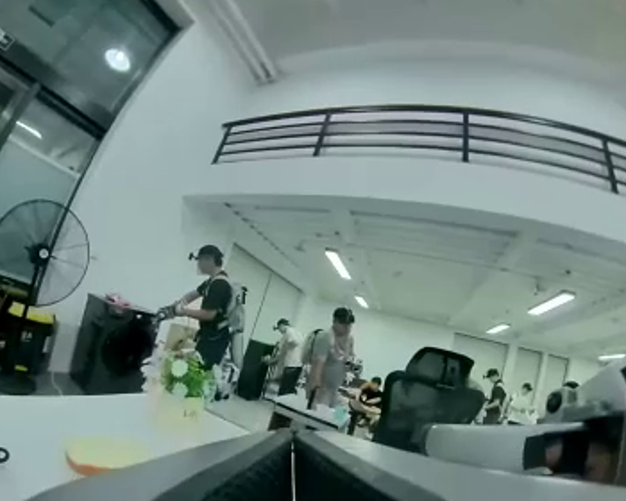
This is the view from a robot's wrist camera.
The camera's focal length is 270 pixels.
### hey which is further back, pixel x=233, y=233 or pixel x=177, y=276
pixel x=233, y=233

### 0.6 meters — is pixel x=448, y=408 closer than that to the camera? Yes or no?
no

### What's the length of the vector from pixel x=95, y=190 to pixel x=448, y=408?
approximately 3.30 meters

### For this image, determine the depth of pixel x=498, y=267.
approximately 3.01 meters

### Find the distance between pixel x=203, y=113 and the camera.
approximately 3.37 meters

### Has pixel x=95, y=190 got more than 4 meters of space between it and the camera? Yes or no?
no

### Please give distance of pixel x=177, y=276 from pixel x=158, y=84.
approximately 2.36 meters

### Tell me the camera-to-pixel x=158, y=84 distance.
approximately 2.71 meters

